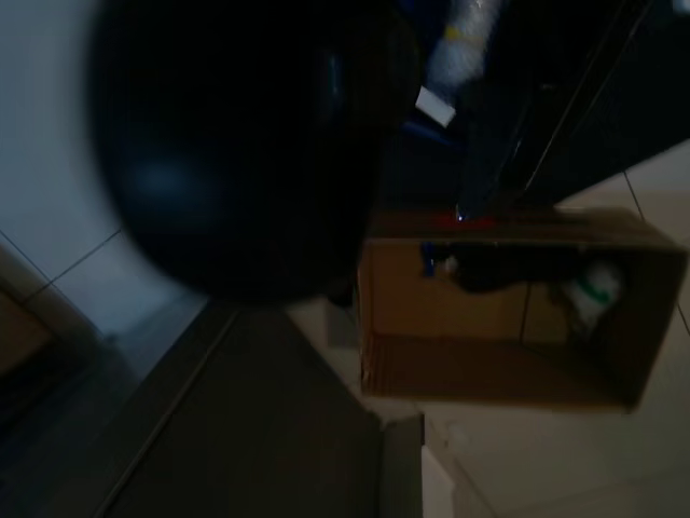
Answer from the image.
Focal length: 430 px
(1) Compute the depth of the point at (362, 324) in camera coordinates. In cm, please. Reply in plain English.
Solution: In camera coordinates, the point at (362, 324) has a depth of 62.0 cm.
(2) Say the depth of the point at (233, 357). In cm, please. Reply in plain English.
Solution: The z-distance from the camera to the point at (233, 357) is 60.7 cm.
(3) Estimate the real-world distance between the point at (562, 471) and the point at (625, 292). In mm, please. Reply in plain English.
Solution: A straight line from the point at (562, 471) to the point at (625, 292) would be 471 mm long.
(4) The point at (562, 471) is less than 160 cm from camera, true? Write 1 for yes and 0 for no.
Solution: 1
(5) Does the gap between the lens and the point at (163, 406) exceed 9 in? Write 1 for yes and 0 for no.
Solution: 1
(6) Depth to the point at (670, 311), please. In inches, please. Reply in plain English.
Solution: The point at (670, 311) appears at a camera distance of 21.8 in.
